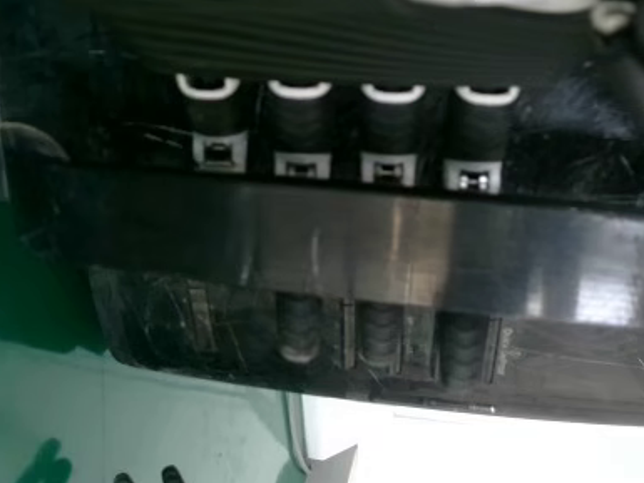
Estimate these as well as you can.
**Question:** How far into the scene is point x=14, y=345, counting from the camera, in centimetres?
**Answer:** From where the picture was taken, point x=14, y=345 is about 22.8 cm away.

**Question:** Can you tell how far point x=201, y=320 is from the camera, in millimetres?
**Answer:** The distance from the camera to point x=201, y=320 is 258 mm.

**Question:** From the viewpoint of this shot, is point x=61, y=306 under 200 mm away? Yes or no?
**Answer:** No

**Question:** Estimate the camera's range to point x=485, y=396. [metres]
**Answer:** Along the camera's viewing axis, point x=485, y=396 is 0.258 m out.

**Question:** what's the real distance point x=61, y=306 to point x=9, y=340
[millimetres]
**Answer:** Between point x=61, y=306 and point x=9, y=340, the distance is 33 mm.

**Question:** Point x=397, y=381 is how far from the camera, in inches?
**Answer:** Seen from the camera, point x=397, y=381 lies at a depth of 10.4 in.

